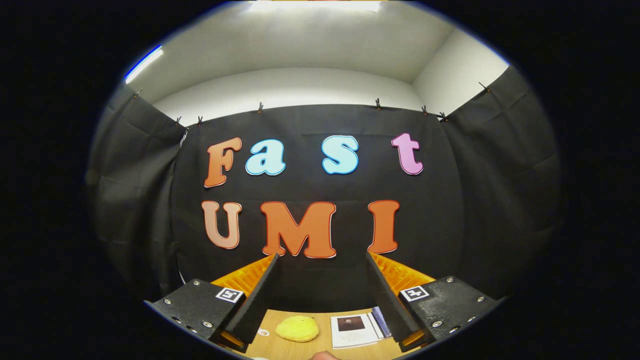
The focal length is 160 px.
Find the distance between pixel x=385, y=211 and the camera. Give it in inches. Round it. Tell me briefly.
The distance between the lens and pixel x=385, y=211 is 29 inches.

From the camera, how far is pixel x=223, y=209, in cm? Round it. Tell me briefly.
Pixel x=223, y=209 lies at roughly 77 centimeters from the camera.

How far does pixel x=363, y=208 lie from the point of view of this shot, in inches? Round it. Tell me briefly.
Pixel x=363, y=208 appears at a camera distance of 29 inches.

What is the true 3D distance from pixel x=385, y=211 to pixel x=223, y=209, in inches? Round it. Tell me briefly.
The distance separating pixel x=385, y=211 and pixel x=223, y=209 is roughly 33 inches.

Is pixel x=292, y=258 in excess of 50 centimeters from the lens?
yes

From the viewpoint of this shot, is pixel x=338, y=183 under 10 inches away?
no

